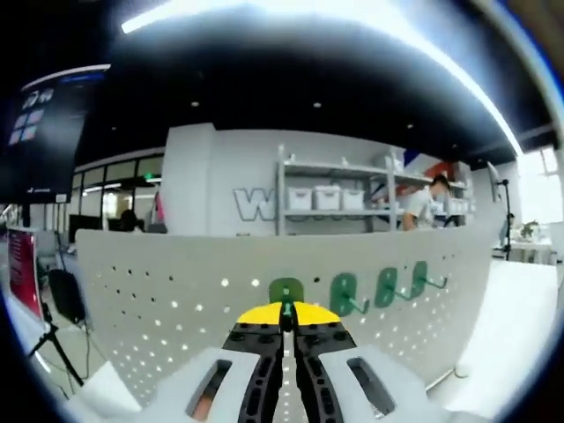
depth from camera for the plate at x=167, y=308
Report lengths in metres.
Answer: ~0.13 metres
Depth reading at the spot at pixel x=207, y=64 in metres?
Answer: ~1.40 metres
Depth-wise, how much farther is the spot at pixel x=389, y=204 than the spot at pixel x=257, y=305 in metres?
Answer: ~2.05 metres
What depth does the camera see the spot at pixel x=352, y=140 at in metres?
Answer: ~2.94 metres
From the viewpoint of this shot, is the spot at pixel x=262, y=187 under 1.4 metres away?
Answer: no
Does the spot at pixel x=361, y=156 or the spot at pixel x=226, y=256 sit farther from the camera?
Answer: the spot at pixel x=361, y=156
